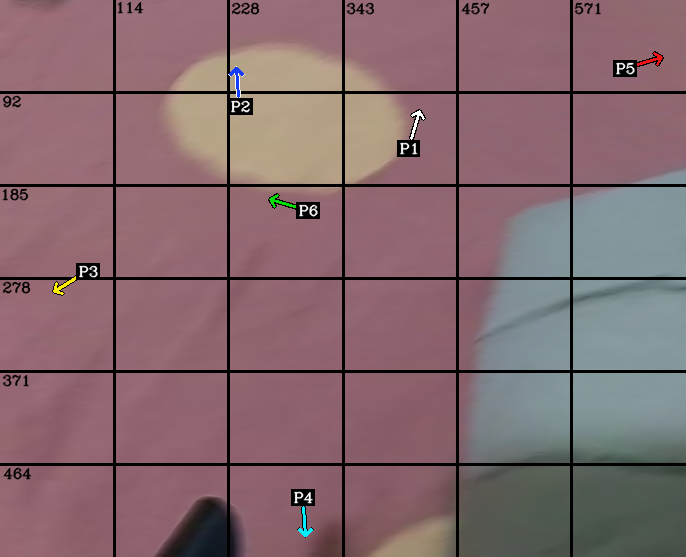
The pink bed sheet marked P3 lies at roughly 196 mm from the camera.
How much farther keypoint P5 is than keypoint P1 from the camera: 75 mm.
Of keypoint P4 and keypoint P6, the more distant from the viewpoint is keypoint P6.
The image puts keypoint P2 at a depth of 280 mm.
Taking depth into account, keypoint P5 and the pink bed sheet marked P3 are 359 mm apart.
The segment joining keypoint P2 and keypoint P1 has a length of 86 mm.
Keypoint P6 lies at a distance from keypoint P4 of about 121 mm.
